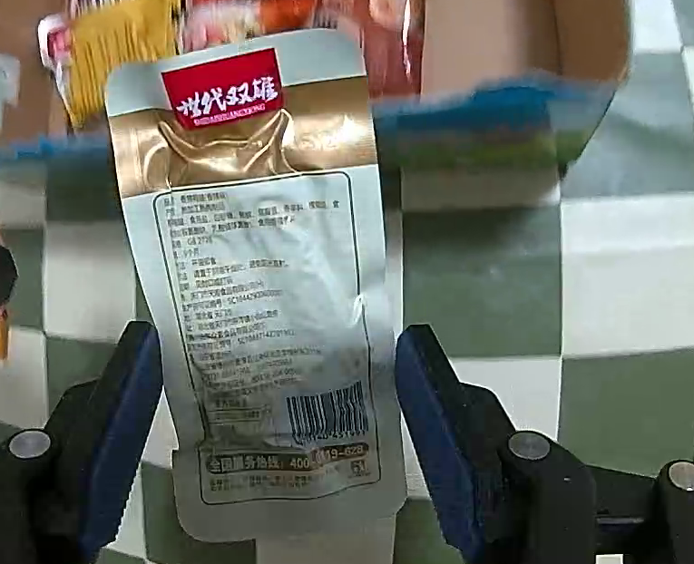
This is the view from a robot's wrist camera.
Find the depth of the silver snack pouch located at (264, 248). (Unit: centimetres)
About 11.2 cm

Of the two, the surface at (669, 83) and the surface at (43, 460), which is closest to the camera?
The surface at (43, 460)

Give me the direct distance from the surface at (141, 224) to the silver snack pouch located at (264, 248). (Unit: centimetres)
About 2.6 cm

